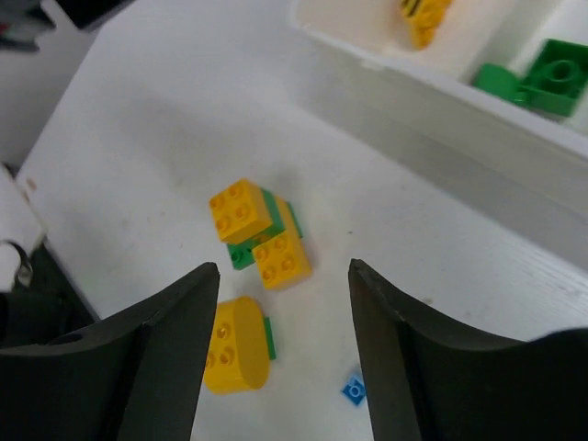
### To withdraw sideways from the green lego at column 552, row 87, should the gripper move to the left or to the right?
A: right
B: left
B

### Which side is the yellow lego at column 237, row 360 on compared to the green lego at column 552, row 87 in the image, right or left?
A: right
B: left
B

### On screen, relative to the yellow lego at column 237, row 360, is the green lego at column 552, row 87 up or down?
A: up
B: down
A

### Would going 7 in forward take the gripper's fingertips beyond the green lego at column 552, row 87?
A: No
B: Yes
B

